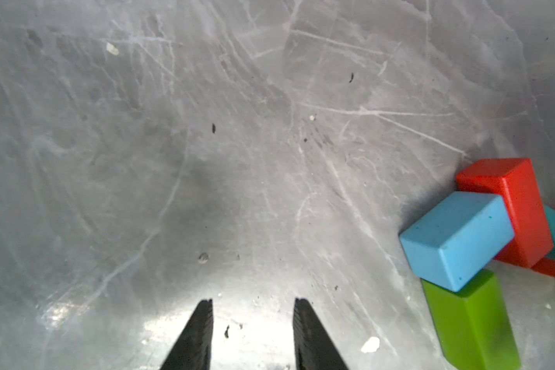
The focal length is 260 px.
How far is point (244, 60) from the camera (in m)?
0.141
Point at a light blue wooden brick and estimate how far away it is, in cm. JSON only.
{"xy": [452, 242], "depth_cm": 14.6}
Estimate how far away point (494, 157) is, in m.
0.196
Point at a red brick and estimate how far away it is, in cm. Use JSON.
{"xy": [504, 177], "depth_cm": 15.8}
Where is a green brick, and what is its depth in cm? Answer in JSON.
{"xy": [470, 318], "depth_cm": 14.9}
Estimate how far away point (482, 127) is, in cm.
19.3
